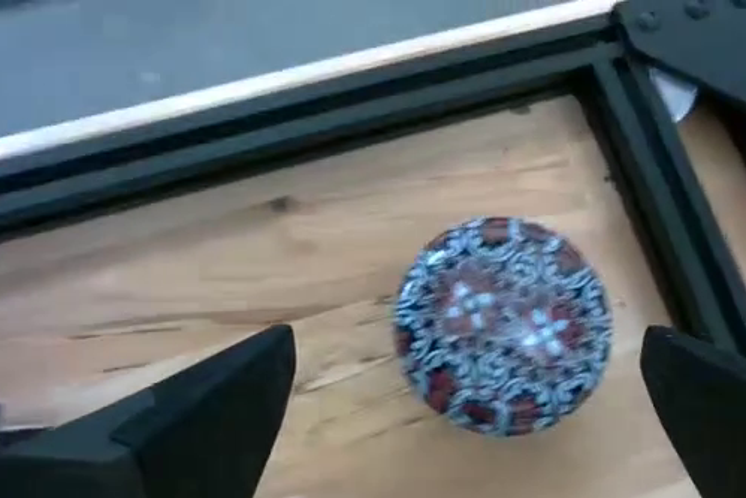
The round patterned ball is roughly 0.061 m across.
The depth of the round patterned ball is 0.135 m.
